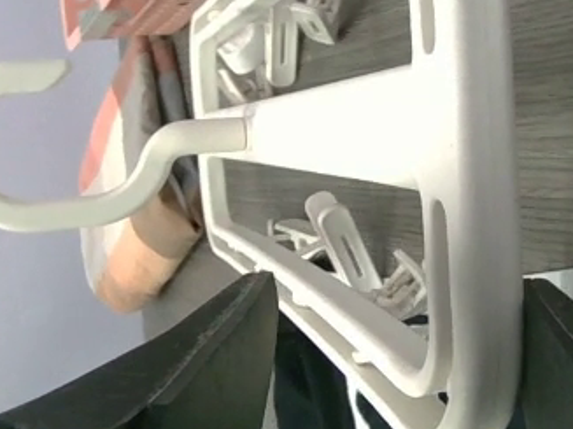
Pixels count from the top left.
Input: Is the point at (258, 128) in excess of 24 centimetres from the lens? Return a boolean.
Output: True
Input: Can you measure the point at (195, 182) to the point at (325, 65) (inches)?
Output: Approximately 9.3 inches
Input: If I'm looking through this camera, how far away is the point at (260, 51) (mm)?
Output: Approximately 407 millimetres
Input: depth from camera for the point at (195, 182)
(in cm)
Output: Approximately 59.6 centimetres
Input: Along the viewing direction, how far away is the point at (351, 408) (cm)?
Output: Approximately 37.8 centimetres
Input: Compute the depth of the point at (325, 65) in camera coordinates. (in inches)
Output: Approximately 15.0 inches
